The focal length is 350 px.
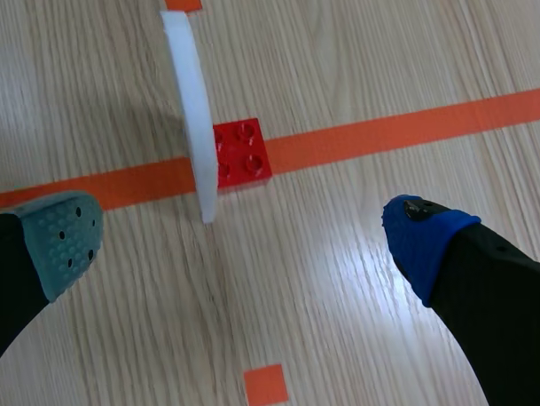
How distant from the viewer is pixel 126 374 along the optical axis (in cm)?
17.1

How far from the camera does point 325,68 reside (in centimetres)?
20.1

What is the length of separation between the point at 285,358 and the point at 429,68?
0.188m

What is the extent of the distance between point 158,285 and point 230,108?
3.99 inches

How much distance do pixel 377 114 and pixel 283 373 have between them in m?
0.153

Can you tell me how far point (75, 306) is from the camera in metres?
0.172

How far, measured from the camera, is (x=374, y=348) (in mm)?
186

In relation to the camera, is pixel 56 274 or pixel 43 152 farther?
pixel 43 152

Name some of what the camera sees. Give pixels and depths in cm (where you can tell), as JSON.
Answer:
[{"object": "red brick", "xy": [244, 155], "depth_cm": 17.0}, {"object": "card", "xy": [191, 111]}]

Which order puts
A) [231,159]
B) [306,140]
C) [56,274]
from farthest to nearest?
[306,140] > [231,159] > [56,274]

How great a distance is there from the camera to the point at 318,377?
0.595 feet

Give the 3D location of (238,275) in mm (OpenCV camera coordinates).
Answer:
(-16, 38, 183)

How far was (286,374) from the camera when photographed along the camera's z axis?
18.0cm

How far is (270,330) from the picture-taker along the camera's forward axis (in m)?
0.181

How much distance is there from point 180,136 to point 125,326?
3.98 inches

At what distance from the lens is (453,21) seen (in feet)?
0.704

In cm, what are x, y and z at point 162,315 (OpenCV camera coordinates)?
(-5.4, 5.7, 17.6)

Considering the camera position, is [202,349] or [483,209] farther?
[483,209]
